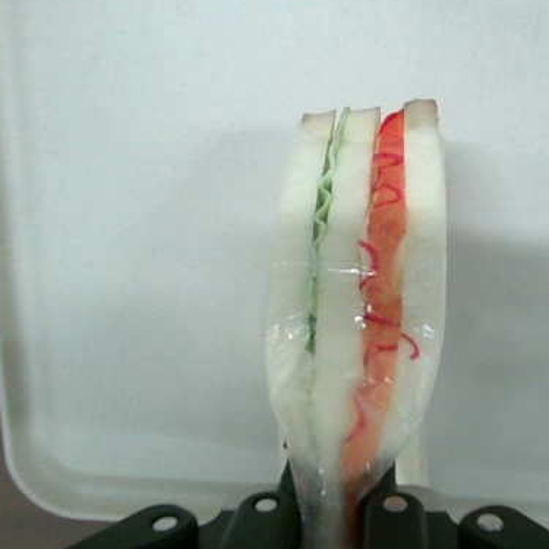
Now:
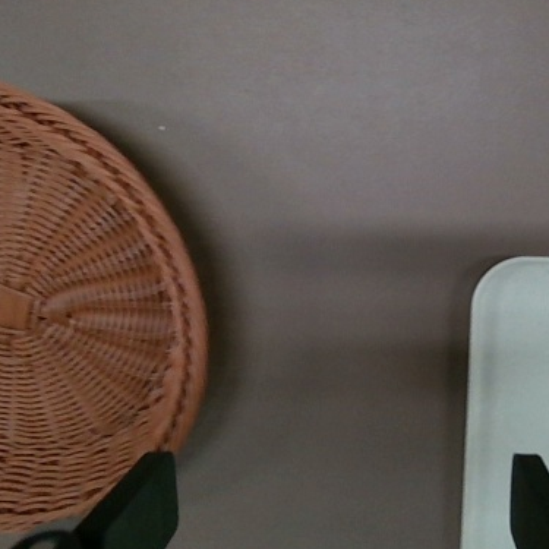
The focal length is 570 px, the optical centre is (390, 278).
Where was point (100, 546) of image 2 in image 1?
on the gripper
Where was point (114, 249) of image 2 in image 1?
out of view
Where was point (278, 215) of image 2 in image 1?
out of view
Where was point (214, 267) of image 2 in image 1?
out of view
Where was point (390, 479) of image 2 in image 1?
out of view
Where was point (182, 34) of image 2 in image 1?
out of view
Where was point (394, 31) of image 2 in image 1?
out of view
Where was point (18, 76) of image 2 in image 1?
out of view
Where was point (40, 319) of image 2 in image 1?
out of view
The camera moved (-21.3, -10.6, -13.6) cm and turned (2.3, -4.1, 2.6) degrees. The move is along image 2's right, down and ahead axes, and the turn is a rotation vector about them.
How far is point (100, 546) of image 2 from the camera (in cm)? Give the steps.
Match in image 1: it moves with the camera, so can't triangulate
Estimated depth ≈ 11.1 cm
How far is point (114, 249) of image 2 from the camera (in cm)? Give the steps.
Match in image 1: out of view, so can't triangulate
Estimated depth ≈ 37.5 cm
